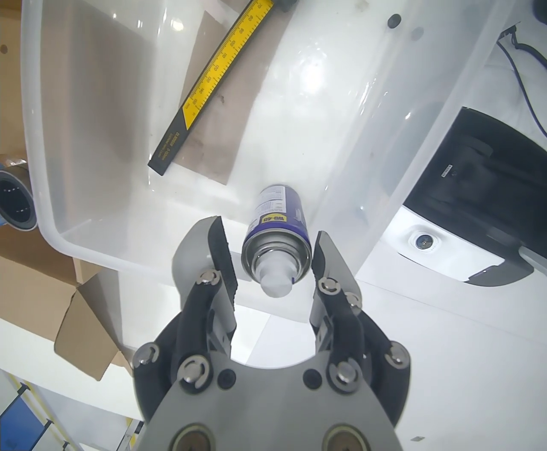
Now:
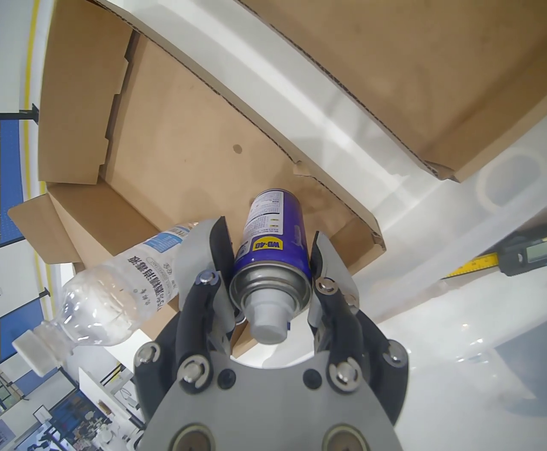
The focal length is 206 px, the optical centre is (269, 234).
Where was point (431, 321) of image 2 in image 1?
[272, 140]
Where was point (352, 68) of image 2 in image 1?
out of view
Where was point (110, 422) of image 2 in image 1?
out of view
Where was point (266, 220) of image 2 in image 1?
moved
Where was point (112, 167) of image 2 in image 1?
out of view
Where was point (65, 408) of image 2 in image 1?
out of view
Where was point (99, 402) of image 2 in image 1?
out of view
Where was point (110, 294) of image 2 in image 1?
out of view
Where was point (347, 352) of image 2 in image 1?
on the gripper
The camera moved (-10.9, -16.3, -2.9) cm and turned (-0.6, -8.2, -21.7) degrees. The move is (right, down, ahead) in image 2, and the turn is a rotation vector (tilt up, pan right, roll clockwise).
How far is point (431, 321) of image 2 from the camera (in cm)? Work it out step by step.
Same point in image 1: (272, 140)
Lens distortion: too large to triangulate
Depth by eye ≈ 20.3 cm
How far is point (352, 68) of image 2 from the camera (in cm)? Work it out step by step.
Same point in image 1: out of view, so can't triangulate
Depth by eye ≈ 14.7 cm
